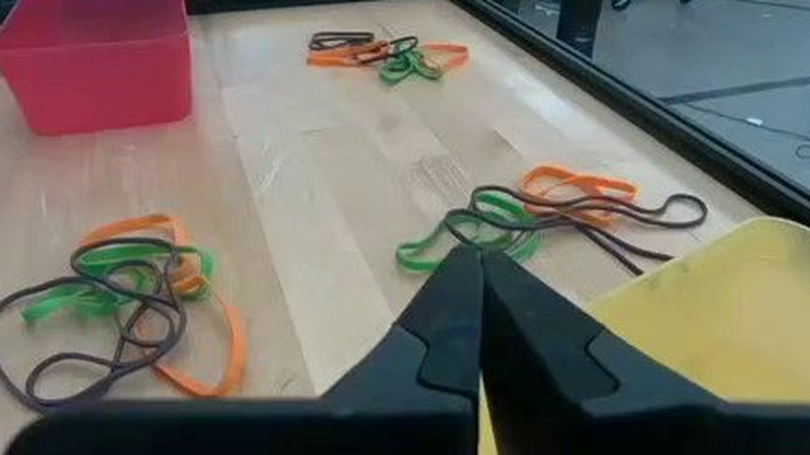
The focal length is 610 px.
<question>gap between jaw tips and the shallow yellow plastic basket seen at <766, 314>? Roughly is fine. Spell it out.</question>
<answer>twenty-two centimetres</answer>
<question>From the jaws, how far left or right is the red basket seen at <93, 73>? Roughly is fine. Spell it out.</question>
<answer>left twenty-four centimetres</answer>
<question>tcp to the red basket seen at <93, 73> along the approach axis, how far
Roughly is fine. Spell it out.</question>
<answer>thirty-one centimetres</answer>
